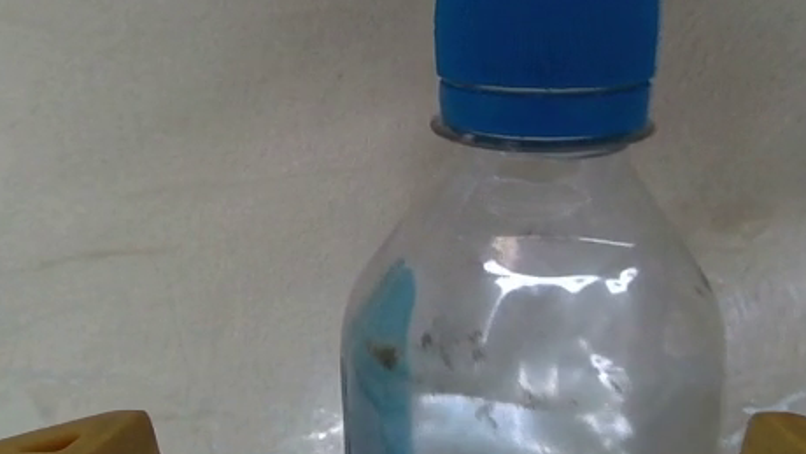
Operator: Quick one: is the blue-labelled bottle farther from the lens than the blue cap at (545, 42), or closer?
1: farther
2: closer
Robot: 1
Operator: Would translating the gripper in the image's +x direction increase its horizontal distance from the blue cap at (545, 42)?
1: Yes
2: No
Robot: 2
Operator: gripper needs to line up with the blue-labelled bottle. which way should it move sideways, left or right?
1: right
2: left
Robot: 1
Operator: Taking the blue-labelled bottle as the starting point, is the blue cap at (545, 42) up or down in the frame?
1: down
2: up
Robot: 2
